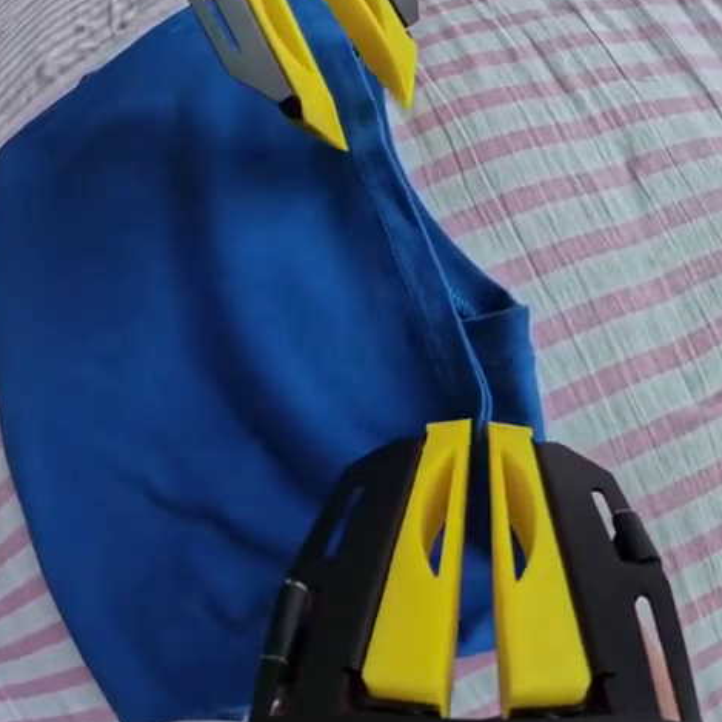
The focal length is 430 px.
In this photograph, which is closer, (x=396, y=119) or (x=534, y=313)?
(x=534, y=313)

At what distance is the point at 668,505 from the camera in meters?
0.168

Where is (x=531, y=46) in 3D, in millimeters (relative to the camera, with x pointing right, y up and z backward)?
(92, 205, -223)

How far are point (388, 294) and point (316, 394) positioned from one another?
0.058 metres

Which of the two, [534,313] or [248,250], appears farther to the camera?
[248,250]

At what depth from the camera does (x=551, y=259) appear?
0.654ft

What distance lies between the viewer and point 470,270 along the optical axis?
20.2 centimetres

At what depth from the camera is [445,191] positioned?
21.6cm

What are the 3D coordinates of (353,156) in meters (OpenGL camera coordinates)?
(-0.008, 0.108, -0.220)

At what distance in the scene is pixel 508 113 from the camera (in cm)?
21.7

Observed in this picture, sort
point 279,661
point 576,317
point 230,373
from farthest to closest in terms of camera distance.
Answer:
point 230,373, point 576,317, point 279,661

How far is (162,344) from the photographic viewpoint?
0.233m

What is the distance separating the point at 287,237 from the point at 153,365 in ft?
0.327

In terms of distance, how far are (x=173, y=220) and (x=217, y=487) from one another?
5.92 inches

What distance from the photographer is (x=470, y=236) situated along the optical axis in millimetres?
209

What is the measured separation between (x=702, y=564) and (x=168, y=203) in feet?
1.192

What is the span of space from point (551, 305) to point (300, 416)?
0.434 feet

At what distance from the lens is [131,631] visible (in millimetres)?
214

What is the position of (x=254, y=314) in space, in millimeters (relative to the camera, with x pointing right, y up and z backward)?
(-53, 23, -216)

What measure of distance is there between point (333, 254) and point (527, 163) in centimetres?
11.3

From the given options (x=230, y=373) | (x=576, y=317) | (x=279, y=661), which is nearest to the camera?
(x=279, y=661)

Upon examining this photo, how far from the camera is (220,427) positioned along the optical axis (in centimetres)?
21.9

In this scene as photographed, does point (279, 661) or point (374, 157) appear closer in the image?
point (279, 661)
